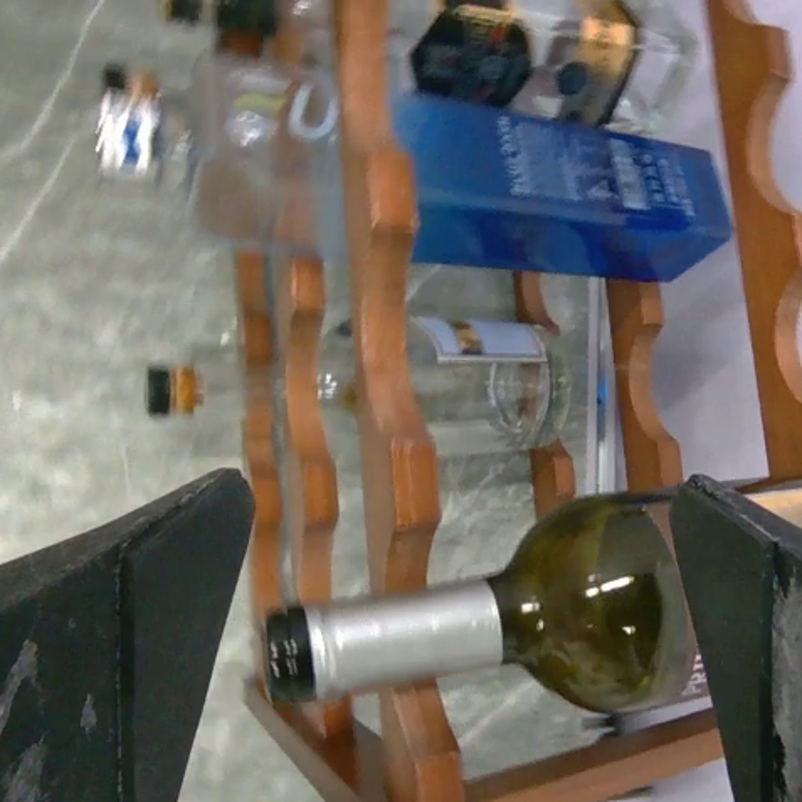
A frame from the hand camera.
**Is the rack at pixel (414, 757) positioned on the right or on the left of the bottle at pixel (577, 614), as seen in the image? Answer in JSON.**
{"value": "left"}

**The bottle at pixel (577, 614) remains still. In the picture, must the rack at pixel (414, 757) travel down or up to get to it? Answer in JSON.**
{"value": "up"}

